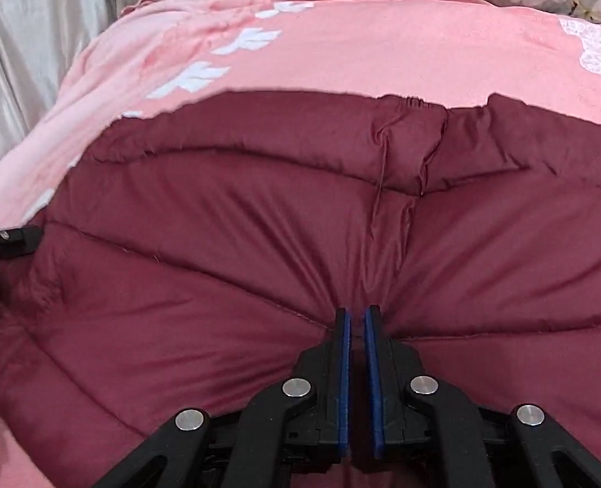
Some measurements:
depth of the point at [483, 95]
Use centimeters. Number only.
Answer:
27.9
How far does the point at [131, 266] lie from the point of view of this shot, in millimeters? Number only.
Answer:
153
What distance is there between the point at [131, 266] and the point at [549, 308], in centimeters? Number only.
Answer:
18.1
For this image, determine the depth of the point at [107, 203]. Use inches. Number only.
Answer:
7.1
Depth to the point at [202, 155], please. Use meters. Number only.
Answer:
0.175
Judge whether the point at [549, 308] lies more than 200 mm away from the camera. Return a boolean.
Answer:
false
